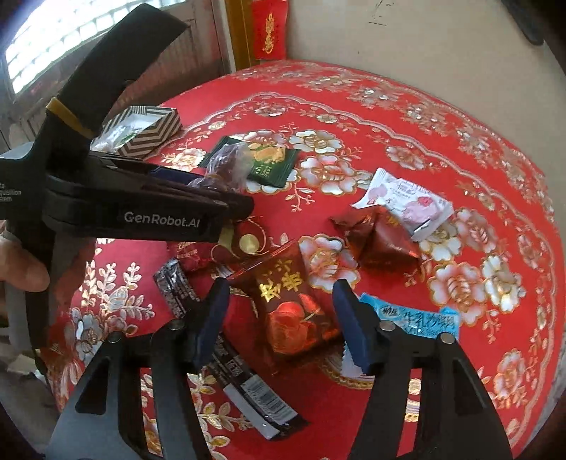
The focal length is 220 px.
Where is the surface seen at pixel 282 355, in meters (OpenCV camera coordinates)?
(0.001, 0.063, 0.098)

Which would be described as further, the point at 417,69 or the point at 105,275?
the point at 417,69

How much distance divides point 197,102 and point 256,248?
0.370 m

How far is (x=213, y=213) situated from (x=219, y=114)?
278 mm

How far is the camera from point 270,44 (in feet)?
1.761

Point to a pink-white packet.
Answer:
(407, 205)

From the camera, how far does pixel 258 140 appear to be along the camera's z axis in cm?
23.9

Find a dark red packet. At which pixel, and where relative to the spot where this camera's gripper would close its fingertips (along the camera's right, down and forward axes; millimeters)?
(379,241), offset (59, -31, -7)

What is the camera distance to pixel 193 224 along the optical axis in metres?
0.090

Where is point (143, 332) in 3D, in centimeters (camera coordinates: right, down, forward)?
(-10.0, 7.4, 12.5)

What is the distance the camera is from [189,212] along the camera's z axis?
3.37 inches

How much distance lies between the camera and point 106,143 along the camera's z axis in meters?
0.238

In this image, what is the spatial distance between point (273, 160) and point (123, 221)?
6.33 inches

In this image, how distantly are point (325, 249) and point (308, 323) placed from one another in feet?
0.206

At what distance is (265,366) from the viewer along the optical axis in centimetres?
11.2

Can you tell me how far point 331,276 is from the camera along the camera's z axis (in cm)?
14.2

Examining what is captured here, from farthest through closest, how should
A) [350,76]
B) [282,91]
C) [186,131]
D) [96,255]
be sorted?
[350,76]
[282,91]
[186,131]
[96,255]

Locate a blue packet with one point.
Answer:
(421, 318)

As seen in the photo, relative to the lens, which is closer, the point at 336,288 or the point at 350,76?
the point at 336,288

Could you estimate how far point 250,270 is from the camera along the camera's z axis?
0.128m
